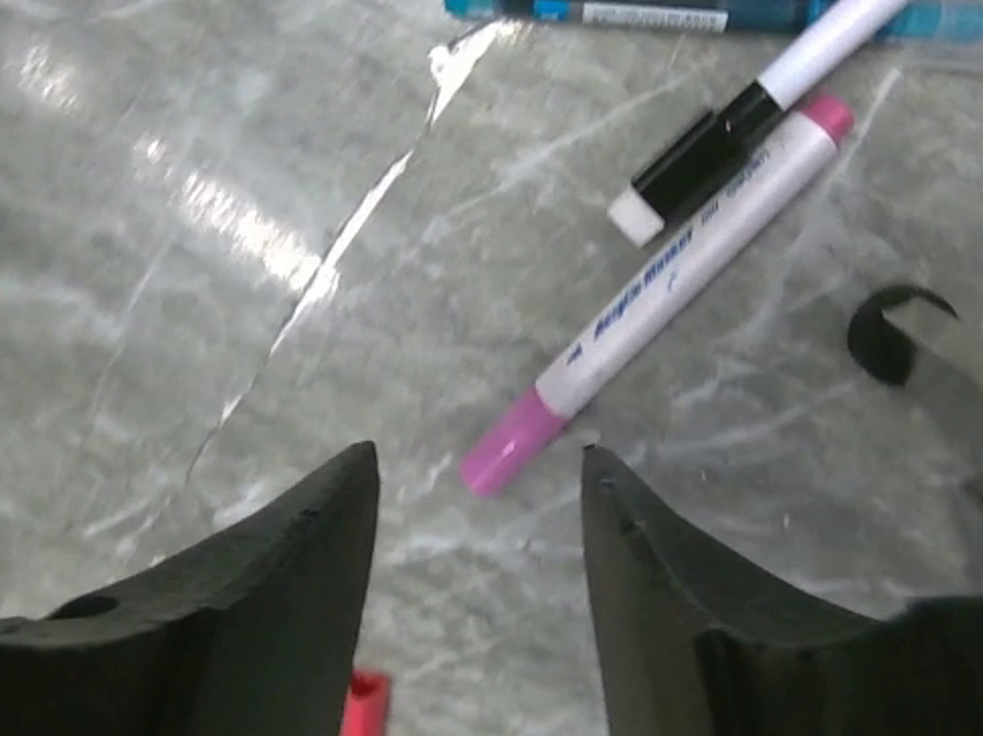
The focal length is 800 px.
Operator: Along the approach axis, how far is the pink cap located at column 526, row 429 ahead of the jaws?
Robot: Approx. 3.1 cm.
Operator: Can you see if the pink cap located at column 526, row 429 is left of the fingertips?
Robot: No.
